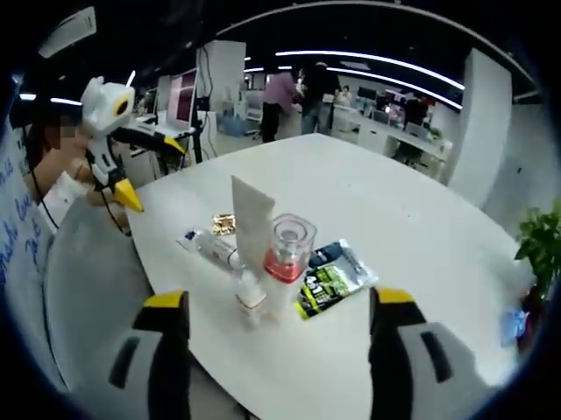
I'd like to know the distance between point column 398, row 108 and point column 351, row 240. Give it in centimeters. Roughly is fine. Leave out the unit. 460
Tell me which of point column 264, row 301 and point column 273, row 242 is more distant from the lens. point column 264, row 301
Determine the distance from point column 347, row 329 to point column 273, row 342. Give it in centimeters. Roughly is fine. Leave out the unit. 11
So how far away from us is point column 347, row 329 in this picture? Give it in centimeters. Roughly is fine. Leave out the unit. 22
